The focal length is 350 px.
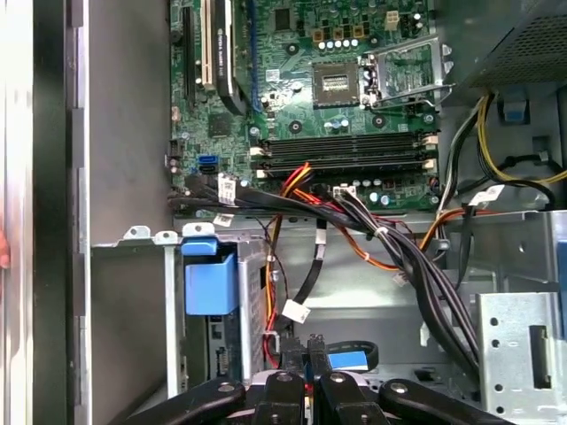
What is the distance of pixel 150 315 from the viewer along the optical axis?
286mm

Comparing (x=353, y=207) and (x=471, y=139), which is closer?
(x=353, y=207)

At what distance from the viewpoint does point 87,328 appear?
17.7cm

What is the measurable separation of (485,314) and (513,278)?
5.0 centimetres

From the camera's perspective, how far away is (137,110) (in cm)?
27.9

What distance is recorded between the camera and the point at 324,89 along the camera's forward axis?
0.318 m

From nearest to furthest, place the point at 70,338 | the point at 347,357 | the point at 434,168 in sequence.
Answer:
1. the point at 347,357
2. the point at 70,338
3. the point at 434,168

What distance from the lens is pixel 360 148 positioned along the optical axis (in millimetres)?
307

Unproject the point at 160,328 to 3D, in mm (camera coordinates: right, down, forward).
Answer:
(-105, 98, 305)

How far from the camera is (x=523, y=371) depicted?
159mm

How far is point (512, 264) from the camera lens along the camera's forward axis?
0.195 m

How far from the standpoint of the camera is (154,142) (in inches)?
12.02

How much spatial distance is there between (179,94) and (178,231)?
131 mm

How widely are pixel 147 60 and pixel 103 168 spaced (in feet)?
0.399

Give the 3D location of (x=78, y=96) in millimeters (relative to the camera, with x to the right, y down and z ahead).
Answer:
(-107, -63, 184)

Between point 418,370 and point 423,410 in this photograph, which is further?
point 418,370

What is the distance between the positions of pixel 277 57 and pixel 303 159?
101mm

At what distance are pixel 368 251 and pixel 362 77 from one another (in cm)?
15.8

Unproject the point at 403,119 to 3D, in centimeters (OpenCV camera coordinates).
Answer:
(10.8, -8.6, 31.1)

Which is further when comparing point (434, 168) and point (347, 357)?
point (434, 168)

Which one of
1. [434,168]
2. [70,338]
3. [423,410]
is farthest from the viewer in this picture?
[434,168]

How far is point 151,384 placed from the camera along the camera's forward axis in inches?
10.71

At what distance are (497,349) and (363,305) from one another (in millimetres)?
166
